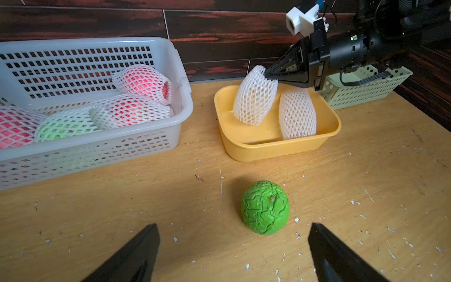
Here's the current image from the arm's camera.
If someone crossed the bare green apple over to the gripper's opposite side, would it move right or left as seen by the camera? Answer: left
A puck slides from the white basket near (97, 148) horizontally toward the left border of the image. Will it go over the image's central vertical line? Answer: no
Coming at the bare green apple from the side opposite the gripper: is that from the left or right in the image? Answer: right
